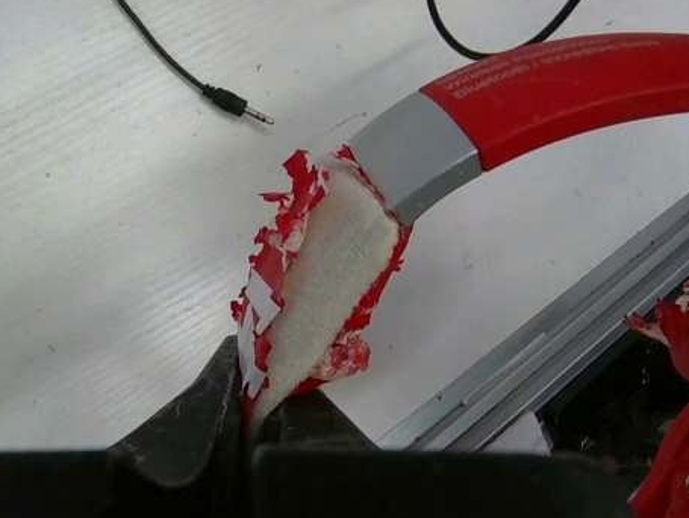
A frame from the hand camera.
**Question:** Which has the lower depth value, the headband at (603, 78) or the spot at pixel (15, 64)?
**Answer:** the headband at (603, 78)

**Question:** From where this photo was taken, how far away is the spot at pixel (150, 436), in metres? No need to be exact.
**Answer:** 0.08 m

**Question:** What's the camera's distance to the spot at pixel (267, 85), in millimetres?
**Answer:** 280 mm

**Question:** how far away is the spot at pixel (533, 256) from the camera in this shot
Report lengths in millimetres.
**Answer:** 367 mm

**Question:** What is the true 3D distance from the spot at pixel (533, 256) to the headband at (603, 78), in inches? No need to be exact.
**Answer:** 11 in

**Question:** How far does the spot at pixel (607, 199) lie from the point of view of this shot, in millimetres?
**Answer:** 395 mm

